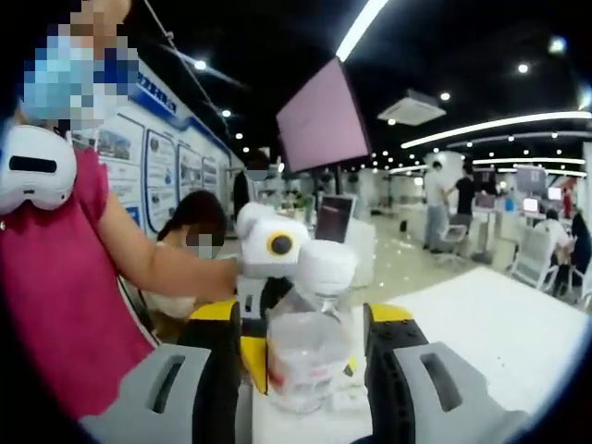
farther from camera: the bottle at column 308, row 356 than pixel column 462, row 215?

no

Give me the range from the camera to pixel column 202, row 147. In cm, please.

313.5 cm

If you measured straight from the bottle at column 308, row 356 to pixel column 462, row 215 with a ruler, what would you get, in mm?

3208 mm

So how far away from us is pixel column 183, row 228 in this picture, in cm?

64.4 cm

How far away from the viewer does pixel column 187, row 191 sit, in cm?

254.1 cm

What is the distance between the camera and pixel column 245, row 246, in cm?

20.0 cm

